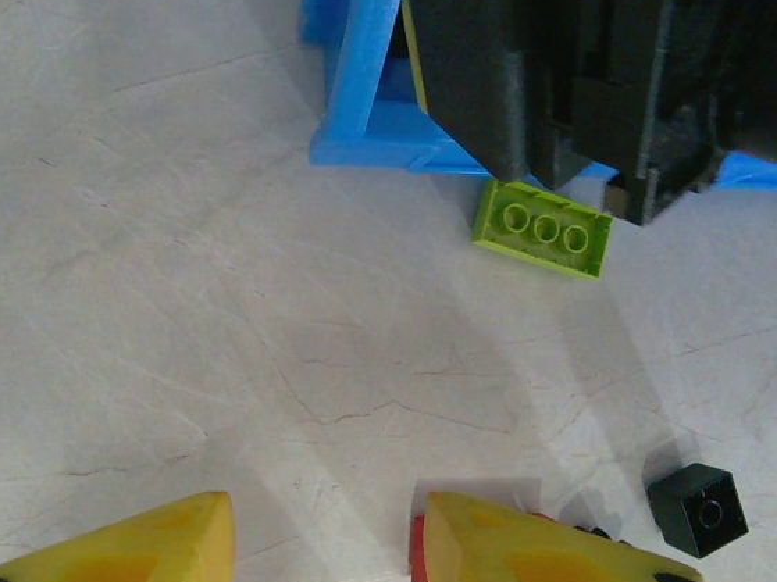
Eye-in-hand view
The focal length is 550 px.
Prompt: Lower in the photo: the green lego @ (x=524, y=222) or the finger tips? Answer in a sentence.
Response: The finger tips are lower in the photo.

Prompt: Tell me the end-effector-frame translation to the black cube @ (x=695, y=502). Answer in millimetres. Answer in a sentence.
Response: In the end effector's own frame, reaching the black cube @ (x=695, y=502) takes a move of 173 millimetres right, 117 millimetres down and 121 millimetres forward.

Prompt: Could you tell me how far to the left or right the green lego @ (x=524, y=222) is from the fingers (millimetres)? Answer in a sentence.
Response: The left/right gap between the gripper fingers and the green lego @ (x=524, y=222) measures 90 millimetres right.

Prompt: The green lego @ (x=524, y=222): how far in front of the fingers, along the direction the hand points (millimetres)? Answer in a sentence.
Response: Depth-wise, along the approach, the green lego @ (x=524, y=222) lies in front of the fingers by 172 millimetres.

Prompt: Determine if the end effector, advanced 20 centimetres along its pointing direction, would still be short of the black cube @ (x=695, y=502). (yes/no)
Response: No.

